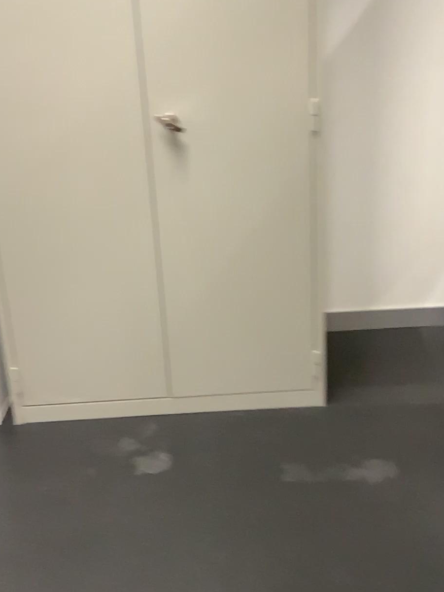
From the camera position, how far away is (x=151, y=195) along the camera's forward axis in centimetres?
223

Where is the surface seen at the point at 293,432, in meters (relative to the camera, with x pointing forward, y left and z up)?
(2.39, -0.22, -0.42)

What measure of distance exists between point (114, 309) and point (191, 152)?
1.80 feet

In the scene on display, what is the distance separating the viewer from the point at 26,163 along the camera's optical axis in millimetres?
2178

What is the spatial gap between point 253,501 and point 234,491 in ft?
0.22

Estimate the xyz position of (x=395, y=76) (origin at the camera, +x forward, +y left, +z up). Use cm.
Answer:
(260, -60, 76)

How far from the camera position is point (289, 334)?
94.8 inches

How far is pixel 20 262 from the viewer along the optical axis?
2.31 meters

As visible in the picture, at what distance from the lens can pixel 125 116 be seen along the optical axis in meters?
2.12

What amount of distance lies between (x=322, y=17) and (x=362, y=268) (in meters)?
0.95

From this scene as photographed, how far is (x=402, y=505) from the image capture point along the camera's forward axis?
2.06 metres

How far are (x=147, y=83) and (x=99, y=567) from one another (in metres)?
1.25

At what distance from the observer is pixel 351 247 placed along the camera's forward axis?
113 inches

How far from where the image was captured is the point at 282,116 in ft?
6.98

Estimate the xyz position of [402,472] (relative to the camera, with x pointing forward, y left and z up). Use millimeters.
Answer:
(2186, -505, -493)

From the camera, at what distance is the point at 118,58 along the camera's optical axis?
2053 mm

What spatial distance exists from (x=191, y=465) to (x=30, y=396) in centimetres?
60
